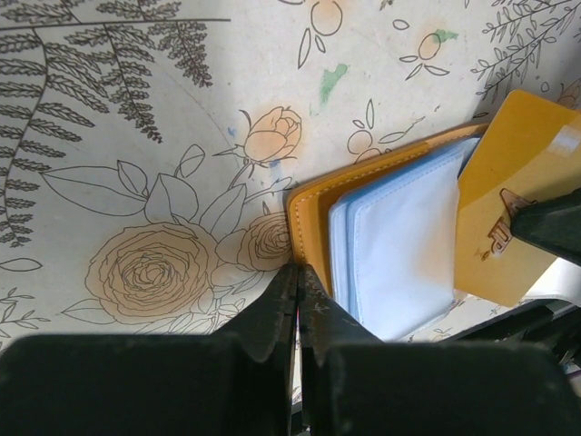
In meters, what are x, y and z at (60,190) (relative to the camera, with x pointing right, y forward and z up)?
(-0.058, 0.099, 0.007)

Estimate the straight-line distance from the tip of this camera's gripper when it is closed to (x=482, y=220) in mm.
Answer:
81

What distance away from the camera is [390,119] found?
13.1 centimetres

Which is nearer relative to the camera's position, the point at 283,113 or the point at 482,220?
the point at 283,113

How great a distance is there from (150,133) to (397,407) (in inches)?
3.58

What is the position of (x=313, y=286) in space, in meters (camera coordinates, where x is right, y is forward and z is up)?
(0.007, 0.114, -0.020)

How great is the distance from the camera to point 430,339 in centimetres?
23.9

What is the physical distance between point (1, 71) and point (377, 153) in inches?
4.18

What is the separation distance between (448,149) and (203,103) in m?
0.09

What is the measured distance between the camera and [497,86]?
0.14 metres

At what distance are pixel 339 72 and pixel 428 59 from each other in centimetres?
3.3

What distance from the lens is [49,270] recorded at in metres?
0.11

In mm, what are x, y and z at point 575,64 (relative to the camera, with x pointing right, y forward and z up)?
(117, 157, 63)

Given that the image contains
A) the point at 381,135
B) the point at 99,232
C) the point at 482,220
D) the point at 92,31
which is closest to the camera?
the point at 92,31

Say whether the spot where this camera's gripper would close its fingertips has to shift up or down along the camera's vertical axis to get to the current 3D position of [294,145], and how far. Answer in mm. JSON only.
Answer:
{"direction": "up", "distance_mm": 42}

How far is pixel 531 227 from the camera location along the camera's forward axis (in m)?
0.15

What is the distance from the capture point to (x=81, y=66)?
0.09 metres

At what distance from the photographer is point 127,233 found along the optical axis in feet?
0.37

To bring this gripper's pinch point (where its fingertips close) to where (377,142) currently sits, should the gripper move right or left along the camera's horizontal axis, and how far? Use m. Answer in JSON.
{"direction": "right", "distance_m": 0.028}

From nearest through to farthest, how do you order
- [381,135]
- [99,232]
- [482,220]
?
[99,232], [381,135], [482,220]

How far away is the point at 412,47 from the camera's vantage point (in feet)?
0.39

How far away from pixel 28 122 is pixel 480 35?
134 millimetres

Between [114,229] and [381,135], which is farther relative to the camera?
[381,135]

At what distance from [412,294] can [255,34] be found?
12.6 centimetres

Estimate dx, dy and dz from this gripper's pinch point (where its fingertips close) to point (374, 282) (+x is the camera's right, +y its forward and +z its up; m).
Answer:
(0.032, 0.006, -0.005)

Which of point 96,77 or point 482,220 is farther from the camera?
point 482,220

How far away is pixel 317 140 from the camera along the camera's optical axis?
123 millimetres
